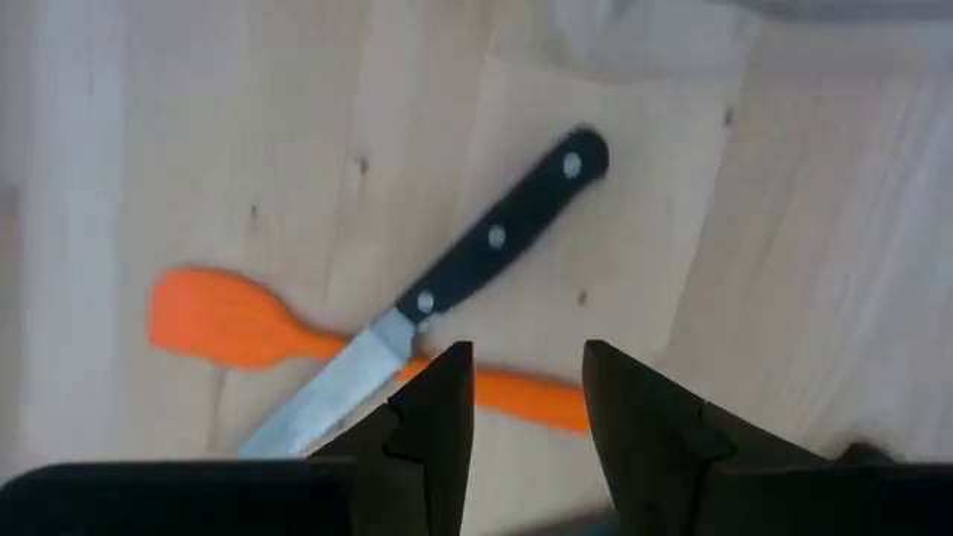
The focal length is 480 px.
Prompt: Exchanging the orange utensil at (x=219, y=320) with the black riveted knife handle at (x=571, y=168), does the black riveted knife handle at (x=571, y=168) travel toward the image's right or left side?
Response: left

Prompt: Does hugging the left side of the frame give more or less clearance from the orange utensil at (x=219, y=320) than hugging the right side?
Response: less

